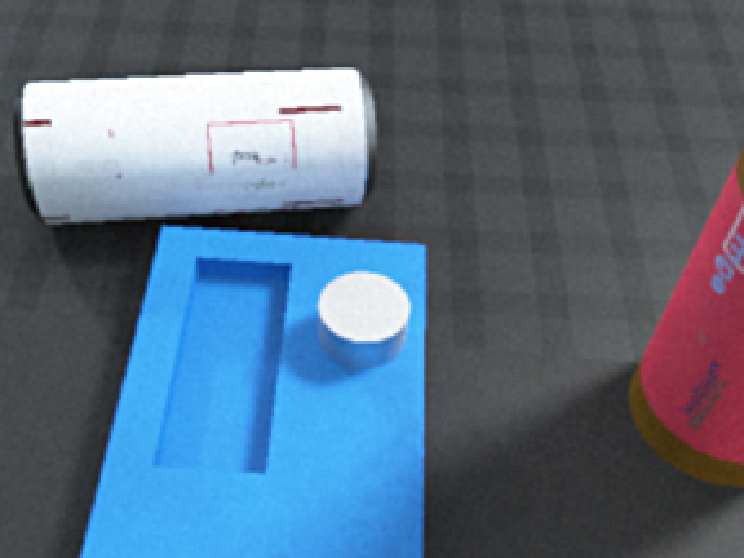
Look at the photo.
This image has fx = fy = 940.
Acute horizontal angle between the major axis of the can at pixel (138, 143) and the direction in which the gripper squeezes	9°
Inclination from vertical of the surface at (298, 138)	42°
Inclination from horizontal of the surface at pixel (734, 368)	90°
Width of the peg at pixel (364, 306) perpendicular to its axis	3 cm
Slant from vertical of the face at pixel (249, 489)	90°
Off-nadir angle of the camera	42°
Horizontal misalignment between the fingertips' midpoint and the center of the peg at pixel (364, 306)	17 cm
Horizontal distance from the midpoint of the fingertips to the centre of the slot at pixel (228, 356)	17 cm
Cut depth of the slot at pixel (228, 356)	1 cm
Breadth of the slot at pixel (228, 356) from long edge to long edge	4 cm
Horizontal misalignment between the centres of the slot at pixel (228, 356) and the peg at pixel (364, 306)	5 cm
